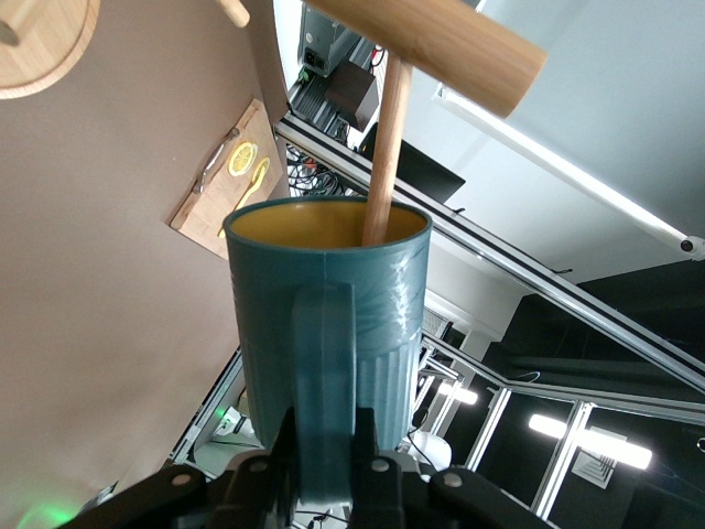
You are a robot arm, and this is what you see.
Q1. What's the camera's distance to the cup at <328, 331>?
A1. 4.9 inches

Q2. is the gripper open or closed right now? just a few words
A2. closed on the mug's handle

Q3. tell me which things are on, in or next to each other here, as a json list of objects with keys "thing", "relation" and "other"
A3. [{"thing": "wooden mallet-shaped tool", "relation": "in", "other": "teal mug"}, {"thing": "lemon slice", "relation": "on", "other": "wooden board"}, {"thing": "yellow spoon", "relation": "next to", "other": "lemon slice"}]

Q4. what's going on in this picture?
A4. a black gripper is holding a teal mug with a wooden mallet-shaped tool sticking out of it, with a wooden board on a table and a metal-framed workspace behind.

